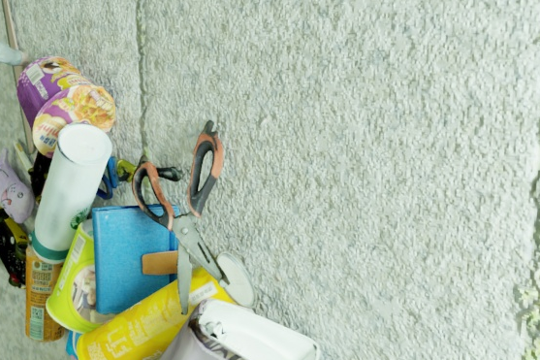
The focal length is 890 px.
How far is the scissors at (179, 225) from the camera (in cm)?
98.0
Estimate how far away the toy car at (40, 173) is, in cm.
121.7
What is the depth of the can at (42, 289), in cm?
128.4
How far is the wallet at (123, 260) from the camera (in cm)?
106.9
